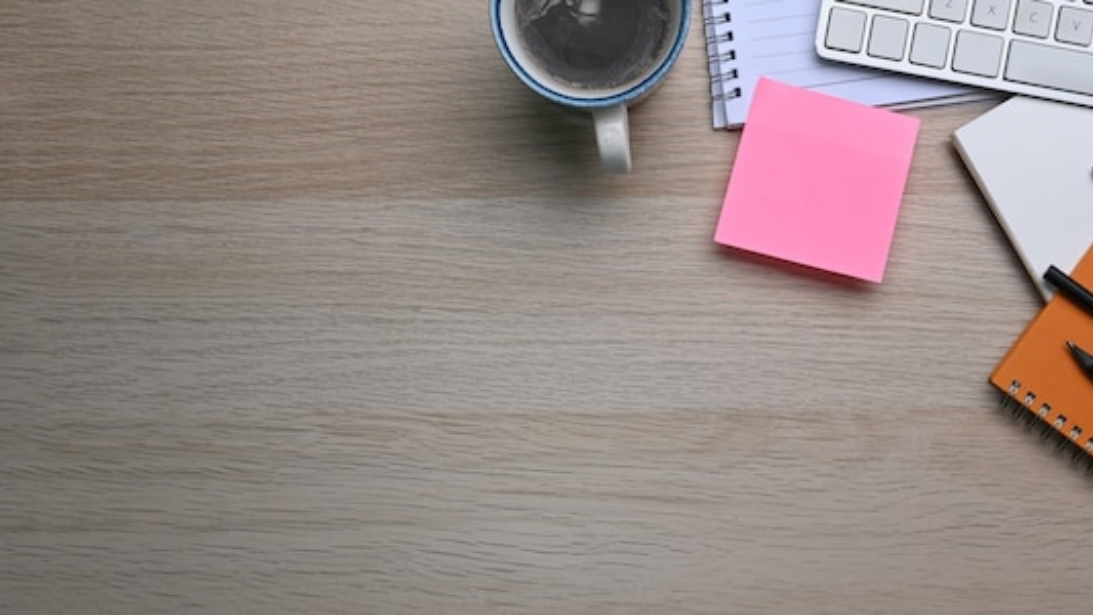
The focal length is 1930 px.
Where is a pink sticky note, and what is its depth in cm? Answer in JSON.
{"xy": [817, 181], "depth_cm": 85.2}
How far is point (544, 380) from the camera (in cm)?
84.5
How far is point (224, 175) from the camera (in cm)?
85.3
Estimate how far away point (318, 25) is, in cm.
85.6
